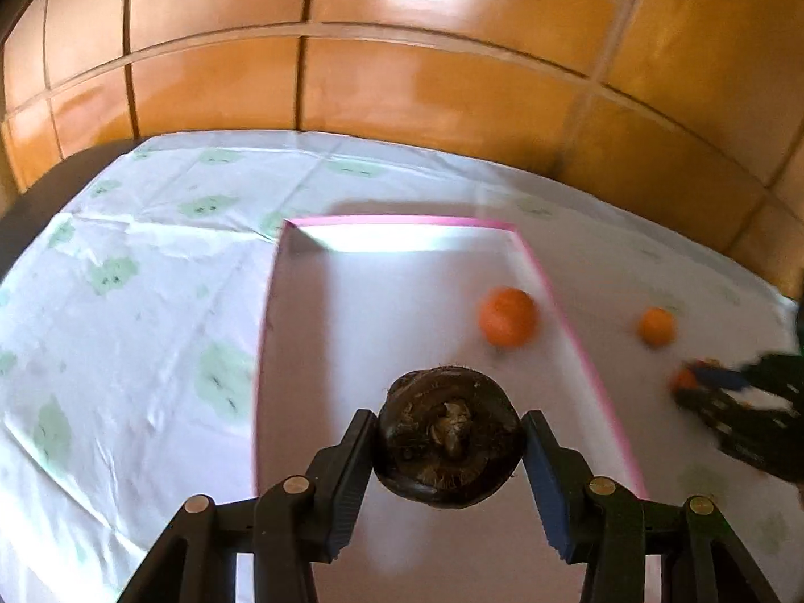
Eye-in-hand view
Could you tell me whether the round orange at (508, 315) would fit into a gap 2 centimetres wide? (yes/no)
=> No.
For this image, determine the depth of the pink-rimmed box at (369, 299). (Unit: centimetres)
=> Approximately 23.2 centimetres.
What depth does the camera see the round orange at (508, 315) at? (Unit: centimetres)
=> Approximately 20.8 centimetres.
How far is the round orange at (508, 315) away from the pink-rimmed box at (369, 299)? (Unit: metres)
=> Approximately 0.093 metres.
